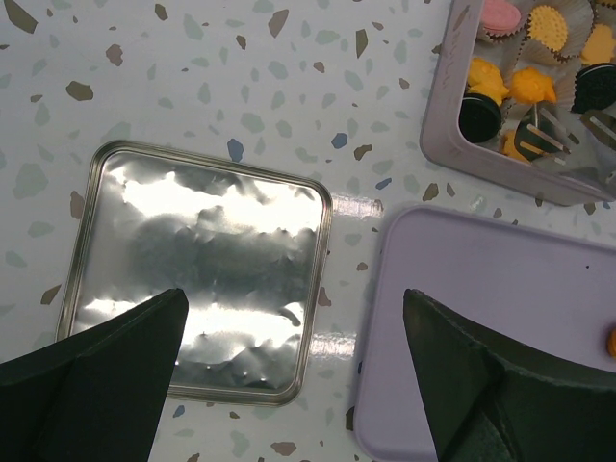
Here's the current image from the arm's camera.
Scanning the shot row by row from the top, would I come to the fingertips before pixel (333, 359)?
yes
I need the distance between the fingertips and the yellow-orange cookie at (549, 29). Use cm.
37
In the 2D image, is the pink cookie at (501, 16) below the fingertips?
no
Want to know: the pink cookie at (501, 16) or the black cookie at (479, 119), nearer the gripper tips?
black cookie
